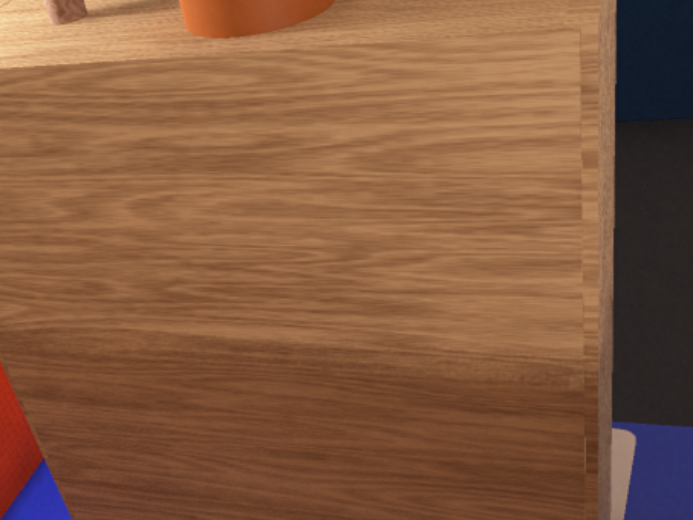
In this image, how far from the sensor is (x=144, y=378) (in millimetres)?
707

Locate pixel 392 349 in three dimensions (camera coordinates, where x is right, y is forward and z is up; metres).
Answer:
(0.031, 0.619, -0.061)

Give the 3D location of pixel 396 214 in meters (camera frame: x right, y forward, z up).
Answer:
(0.030, 0.559, 0.028)

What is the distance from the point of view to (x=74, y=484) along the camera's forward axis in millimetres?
815

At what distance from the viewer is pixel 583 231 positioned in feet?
1.755

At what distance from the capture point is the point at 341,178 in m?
0.555

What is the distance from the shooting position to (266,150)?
558 millimetres

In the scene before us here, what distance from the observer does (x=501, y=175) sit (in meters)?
0.525

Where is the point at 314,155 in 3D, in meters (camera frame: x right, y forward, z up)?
(-0.020, 0.551, 0.063)

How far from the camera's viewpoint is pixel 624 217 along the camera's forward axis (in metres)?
2.622

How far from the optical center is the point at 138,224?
2.033ft

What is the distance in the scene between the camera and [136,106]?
0.566m
